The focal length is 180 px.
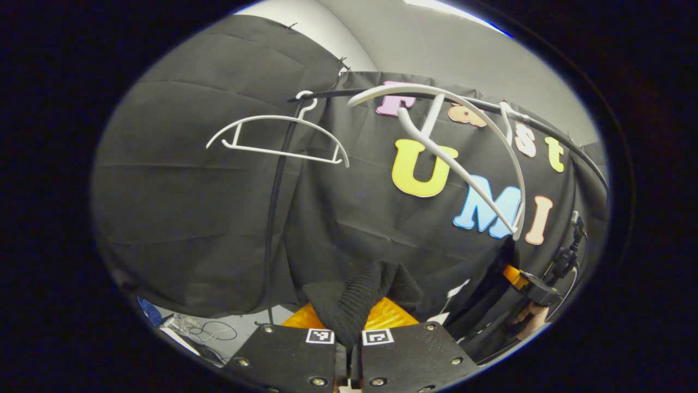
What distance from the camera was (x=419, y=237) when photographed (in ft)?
2.29

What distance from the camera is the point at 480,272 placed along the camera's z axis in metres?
0.54

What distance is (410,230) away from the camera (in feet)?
2.35

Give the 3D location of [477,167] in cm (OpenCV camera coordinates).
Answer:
(60.8, -17.2, 63.8)

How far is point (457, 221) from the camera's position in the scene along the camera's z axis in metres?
0.63

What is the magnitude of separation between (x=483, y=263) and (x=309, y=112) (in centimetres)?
124.9

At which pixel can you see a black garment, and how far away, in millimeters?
(354, 300), 85 millimeters

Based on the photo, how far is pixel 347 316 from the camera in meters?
0.07

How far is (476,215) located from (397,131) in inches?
22.82

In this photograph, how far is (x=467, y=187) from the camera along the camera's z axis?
0.62 meters

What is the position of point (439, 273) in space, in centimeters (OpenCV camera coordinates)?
(40.6, 37.2, 63.7)

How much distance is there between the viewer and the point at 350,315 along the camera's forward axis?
0.245ft

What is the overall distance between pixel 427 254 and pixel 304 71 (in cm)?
128.0

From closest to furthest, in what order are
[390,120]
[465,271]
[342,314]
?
1. [342,314]
2. [465,271]
3. [390,120]

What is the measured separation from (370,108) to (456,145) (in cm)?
51.1

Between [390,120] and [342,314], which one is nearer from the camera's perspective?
[342,314]

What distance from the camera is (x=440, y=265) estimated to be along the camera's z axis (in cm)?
64.0

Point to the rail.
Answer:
[339,93]

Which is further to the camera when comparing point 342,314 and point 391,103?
point 391,103
